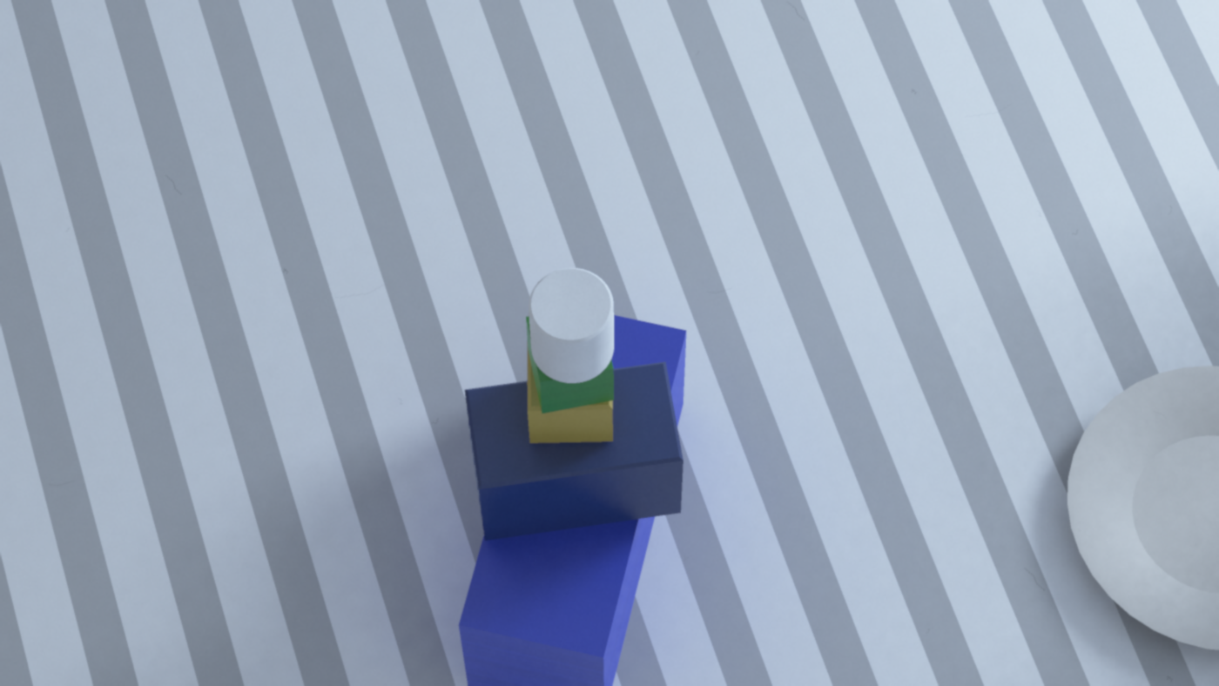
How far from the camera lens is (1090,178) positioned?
1.379 m

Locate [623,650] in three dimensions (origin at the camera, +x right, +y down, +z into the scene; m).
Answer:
(0.007, 0.139, 1.272)

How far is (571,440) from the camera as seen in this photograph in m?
1.164

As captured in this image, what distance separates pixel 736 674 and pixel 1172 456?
0.231 meters

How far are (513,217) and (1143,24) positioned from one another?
1.101ft

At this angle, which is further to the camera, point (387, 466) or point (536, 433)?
point (387, 466)

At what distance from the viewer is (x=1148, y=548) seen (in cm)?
128.8

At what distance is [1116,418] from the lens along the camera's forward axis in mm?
1307

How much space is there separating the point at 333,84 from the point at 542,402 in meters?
0.337

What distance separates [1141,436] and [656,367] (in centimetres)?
26.2

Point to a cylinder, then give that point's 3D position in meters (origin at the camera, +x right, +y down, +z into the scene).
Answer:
(571, 325), at (-0.015, -0.007, 1.078)

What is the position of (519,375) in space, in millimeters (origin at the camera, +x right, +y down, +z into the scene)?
(-43, 16, 1333)

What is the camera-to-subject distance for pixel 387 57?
141.2cm

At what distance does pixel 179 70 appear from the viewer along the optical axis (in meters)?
1.409

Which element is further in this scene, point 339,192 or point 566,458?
point 339,192

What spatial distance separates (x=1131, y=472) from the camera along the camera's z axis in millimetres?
1303

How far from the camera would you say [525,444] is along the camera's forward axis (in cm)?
116.7
